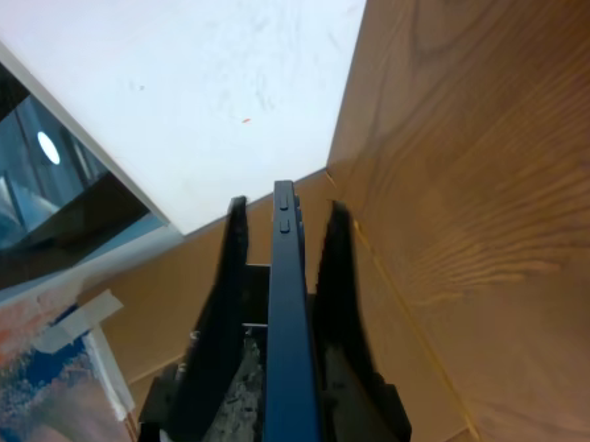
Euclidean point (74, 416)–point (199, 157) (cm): 54.0
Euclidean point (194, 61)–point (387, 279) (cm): 62.3
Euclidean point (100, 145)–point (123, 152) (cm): 3.5
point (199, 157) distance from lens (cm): 62.9
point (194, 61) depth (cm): 43.5
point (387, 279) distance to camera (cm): 90.4
